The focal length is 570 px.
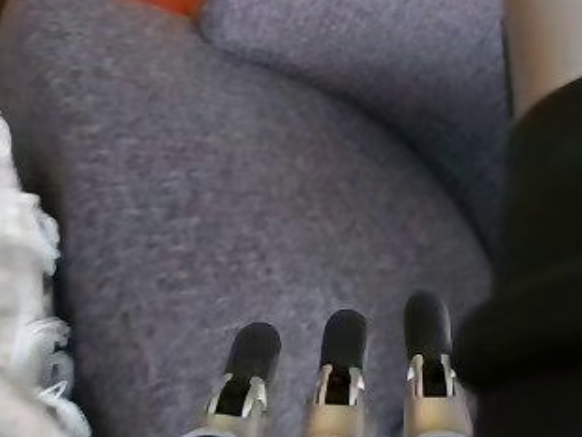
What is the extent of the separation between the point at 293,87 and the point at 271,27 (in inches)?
3.00

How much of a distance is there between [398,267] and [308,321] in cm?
16.3

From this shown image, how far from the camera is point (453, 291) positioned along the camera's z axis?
623 mm

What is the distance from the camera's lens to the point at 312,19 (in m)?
0.694

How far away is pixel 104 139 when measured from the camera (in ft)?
1.543

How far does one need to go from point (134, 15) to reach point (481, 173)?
49.2 centimetres

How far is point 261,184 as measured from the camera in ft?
1.748

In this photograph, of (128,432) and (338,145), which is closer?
(128,432)

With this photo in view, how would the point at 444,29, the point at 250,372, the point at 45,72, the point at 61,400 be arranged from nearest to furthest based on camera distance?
the point at 250,372, the point at 61,400, the point at 45,72, the point at 444,29

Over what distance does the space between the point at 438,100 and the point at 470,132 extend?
66 millimetres

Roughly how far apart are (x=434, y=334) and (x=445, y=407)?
0.92 inches

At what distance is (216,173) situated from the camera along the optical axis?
506 millimetres

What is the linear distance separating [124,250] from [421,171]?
0.475 meters

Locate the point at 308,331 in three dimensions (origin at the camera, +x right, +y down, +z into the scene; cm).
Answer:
(1.5, 8.7, 45.2)

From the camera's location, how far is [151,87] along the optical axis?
53.7 centimetres

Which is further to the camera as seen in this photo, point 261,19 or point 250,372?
point 261,19

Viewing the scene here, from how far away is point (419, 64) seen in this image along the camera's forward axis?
0.769 meters

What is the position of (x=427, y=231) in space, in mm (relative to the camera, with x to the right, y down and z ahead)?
(166, 16, 679)

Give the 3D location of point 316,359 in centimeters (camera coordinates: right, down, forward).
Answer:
(2.0, 10.6, 43.9)

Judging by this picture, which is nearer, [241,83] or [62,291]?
[62,291]

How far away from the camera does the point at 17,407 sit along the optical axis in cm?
34.9

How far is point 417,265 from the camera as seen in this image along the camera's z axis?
612 millimetres

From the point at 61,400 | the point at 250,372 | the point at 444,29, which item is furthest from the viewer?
the point at 444,29
